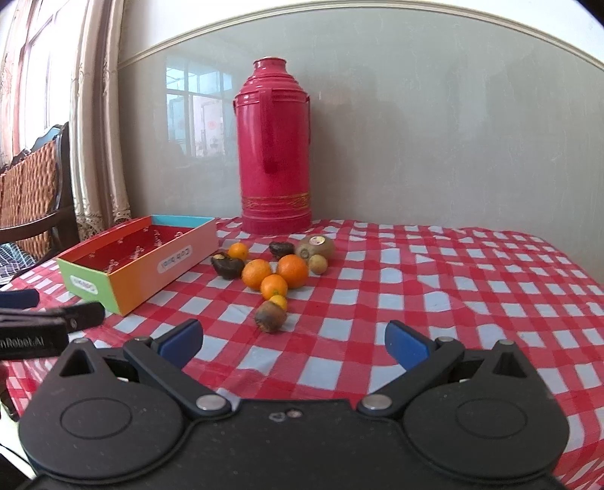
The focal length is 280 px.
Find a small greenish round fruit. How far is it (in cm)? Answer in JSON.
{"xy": [318, 263], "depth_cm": 37.7}
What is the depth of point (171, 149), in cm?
71.4
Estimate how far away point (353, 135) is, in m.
0.577
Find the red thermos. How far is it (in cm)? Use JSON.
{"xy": [274, 150], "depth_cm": 47.8}
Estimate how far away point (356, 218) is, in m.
0.641
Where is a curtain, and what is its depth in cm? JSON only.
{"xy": [98, 113], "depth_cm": 63.4}
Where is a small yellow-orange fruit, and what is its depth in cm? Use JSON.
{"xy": [279, 302], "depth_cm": 29.2}
